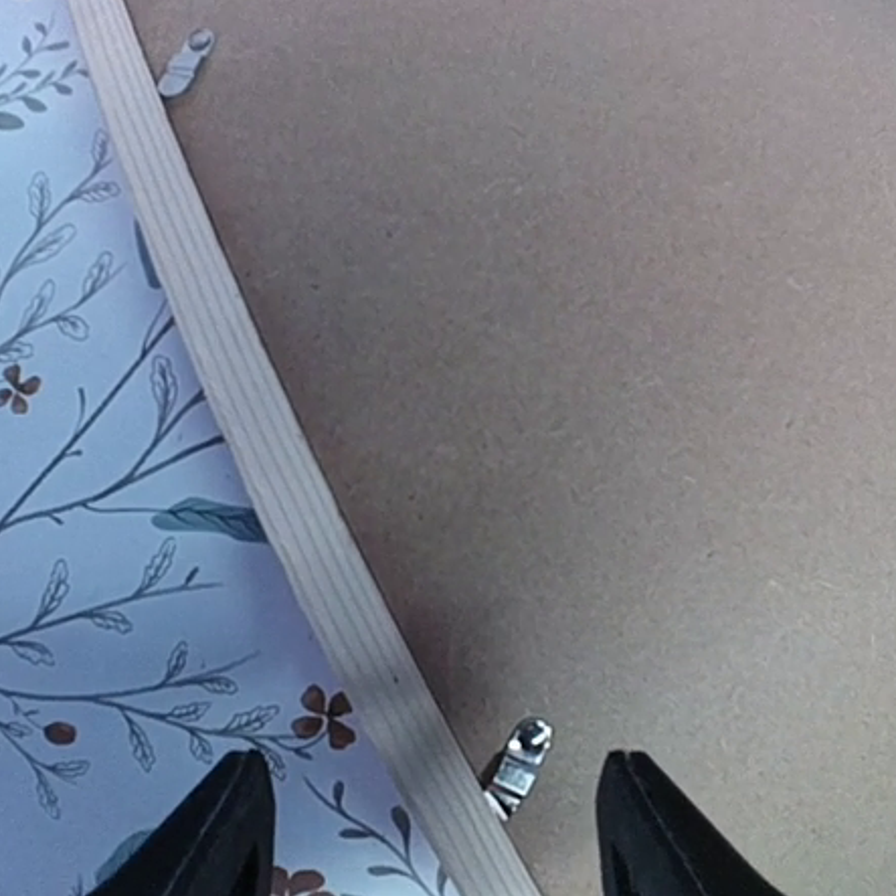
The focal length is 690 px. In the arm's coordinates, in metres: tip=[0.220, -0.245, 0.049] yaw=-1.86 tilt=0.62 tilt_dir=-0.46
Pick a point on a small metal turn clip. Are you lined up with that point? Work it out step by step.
Small metal turn clip: at (510, 775)
Spot straight below the gripper: (418, 732)
Error right in the picture ≈ 0.019 m
Error up in the picture ≈ -0.011 m
Picture right, in the arm's axes = (cos(yaw), sin(yaw)) = (cos(-1.86), sin(-1.86)) = (-0.285, -0.958)
Picture up, in the arm's axes = (-sin(yaw), cos(yaw)) = (0.958, -0.285)
Move = error right × picture right + error up × picture up = 0.019 × (-0.285, -0.958) + (-0.011) × (0.958, -0.285) = (-0.016, -0.015) m
New position = tip + move = (0.220, -0.245) + (-0.016, -0.015) = (0.204, -0.260) m
Length of the move = √((-0.016)² + (-0.015)²) = 0.022 m
Lined up (within 0.02 m)? 0.022 ≥ 0.02, so no
